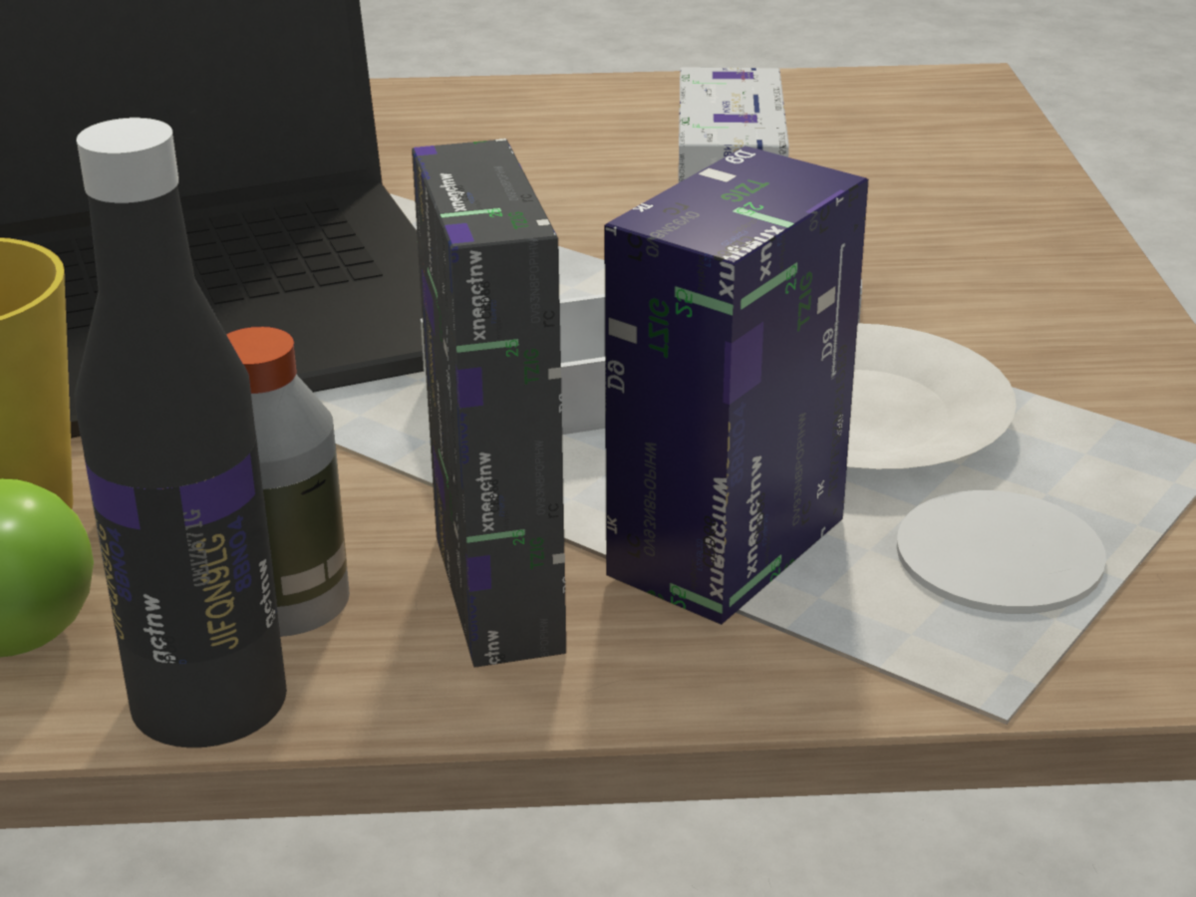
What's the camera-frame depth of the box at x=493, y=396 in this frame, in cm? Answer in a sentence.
The camera is separated from the box at x=493, y=396 by 66.1 cm.

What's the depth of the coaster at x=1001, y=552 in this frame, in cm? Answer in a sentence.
The camera is separated from the coaster at x=1001, y=552 by 77.7 cm.

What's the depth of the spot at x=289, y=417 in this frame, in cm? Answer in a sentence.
The camera is separated from the spot at x=289, y=417 by 70.2 cm.

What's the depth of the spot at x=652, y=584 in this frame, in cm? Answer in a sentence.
The camera is separated from the spot at x=652, y=584 by 75.5 cm.

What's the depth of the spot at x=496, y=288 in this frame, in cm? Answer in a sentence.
The camera is separated from the spot at x=496, y=288 by 63.9 cm.

